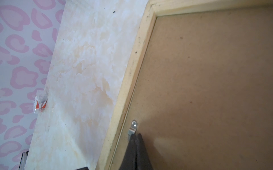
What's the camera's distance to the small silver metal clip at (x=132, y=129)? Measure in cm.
11 centimetres
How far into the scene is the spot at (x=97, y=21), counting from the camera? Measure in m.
0.20 metres
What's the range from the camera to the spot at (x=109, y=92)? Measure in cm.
15 centimetres
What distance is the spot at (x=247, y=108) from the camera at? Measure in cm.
6 centimetres
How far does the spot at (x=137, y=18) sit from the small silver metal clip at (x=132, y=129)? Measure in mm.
140 millimetres
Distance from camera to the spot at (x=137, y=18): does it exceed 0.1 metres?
yep
